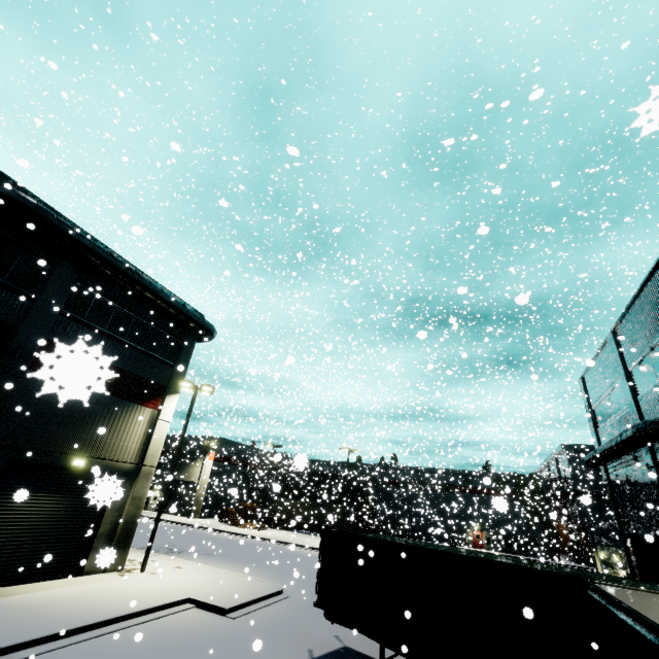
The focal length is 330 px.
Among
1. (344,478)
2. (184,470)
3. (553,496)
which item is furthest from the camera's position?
(553,496)

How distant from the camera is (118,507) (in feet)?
55.9

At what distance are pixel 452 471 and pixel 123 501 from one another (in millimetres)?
51392

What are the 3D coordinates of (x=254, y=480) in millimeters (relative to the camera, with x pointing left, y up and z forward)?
(12872, -26009, 56812)

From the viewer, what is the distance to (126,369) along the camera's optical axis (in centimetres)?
1806

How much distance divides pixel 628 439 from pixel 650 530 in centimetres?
592

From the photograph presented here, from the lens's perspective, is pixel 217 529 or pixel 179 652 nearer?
pixel 179 652

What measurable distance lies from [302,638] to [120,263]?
60.0 ft

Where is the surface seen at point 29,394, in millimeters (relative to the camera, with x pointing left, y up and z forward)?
(12803, -2789, 14055)

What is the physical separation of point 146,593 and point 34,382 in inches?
401

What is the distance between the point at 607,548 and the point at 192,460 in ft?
161

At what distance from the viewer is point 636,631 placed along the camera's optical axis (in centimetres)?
268

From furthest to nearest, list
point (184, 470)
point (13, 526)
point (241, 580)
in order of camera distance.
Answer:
point (184, 470) → point (241, 580) → point (13, 526)

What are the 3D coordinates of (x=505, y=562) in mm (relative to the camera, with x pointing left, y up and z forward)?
(-4541, -6033, 8523)

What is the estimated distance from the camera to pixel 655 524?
54.1 feet

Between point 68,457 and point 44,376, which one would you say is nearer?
point 44,376

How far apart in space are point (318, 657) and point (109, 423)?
1393cm

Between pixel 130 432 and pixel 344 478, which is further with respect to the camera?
pixel 344 478

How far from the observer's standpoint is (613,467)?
862 inches

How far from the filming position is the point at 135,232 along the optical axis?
3344 millimetres

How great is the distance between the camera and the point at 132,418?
59.5ft

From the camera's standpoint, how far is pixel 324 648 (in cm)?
1145

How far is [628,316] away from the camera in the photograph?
17734 mm
